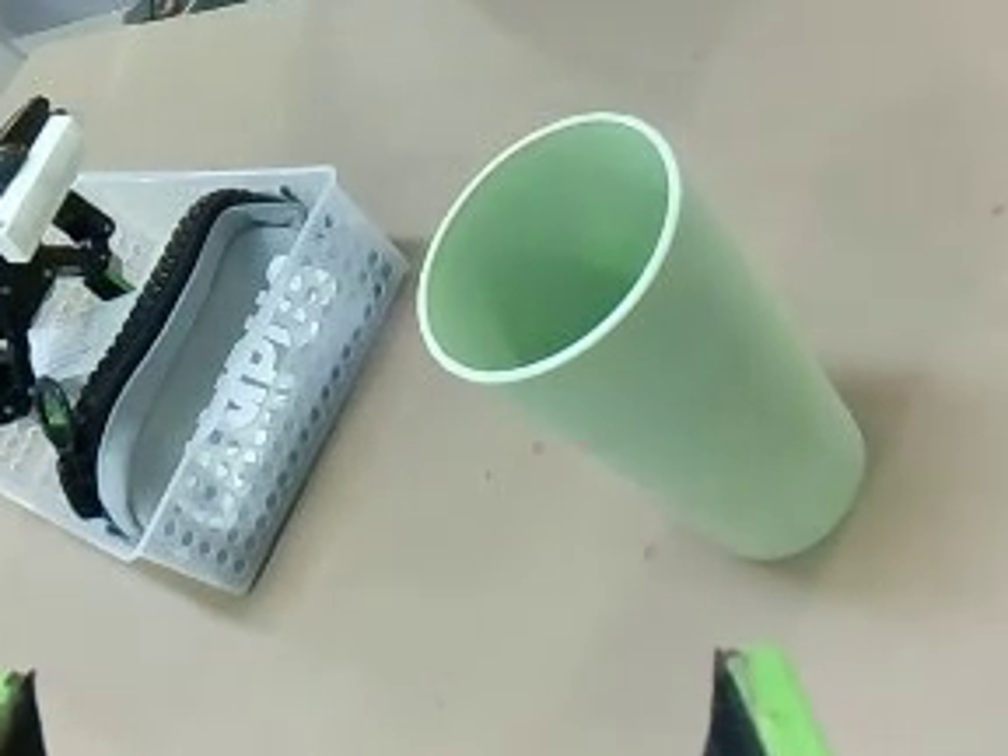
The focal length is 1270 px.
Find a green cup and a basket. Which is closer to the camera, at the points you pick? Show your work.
Green cup: at (694, 397), depth ≈ 33.3 cm
Basket: at (257, 397), depth ≈ 58.4 cm
Compare the depths: 33.3 < 58.4
Closer to the camera: green cup
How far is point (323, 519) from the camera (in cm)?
59.0
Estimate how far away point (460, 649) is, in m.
0.493
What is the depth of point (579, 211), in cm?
38.6
